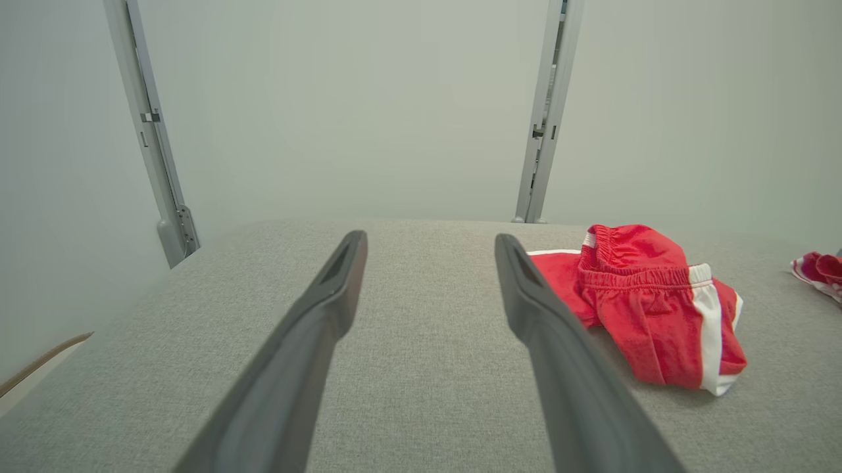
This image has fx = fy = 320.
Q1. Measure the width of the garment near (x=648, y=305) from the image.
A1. Width-wise, the garment near (x=648, y=305) comes in at 9 cm.

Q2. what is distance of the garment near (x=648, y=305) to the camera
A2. The garment near (x=648, y=305) lies at roughly 26 cm from the camera.

